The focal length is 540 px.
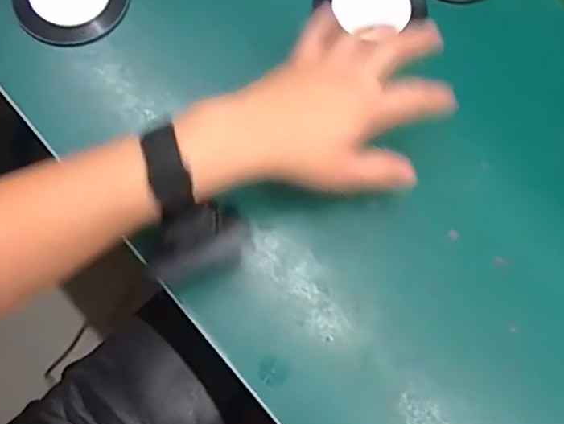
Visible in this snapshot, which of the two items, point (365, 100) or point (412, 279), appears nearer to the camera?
point (365, 100)

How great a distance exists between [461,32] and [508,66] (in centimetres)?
5.0

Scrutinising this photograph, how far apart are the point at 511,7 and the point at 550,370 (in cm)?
31.0

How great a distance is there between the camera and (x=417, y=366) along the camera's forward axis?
424mm

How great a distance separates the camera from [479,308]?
435 mm

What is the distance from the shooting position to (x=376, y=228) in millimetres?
437

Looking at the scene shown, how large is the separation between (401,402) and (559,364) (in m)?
0.123

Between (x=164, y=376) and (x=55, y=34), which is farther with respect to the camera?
(x=164, y=376)

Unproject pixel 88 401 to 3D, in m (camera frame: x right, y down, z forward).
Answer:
(-0.187, 0.180, 0.531)

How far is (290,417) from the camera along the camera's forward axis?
1.345 ft

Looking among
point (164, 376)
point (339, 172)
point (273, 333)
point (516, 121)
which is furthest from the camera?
point (164, 376)

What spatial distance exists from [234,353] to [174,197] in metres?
0.137

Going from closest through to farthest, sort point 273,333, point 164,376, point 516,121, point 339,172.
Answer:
point 339,172
point 273,333
point 516,121
point 164,376

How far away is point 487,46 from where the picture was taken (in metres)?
0.484

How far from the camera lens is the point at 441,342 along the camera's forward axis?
1.404 ft

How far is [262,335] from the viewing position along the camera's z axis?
416mm

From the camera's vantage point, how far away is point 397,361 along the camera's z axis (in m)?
0.424

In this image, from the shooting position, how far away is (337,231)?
43.5cm

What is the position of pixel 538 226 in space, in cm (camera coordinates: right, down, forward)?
(20.3, 1.0, 44.9)

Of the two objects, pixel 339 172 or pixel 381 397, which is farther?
pixel 381 397

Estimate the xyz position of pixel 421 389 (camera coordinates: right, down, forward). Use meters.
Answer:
(0.102, 0.128, 0.421)

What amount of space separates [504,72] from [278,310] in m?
0.286

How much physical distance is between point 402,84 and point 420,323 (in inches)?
7.11
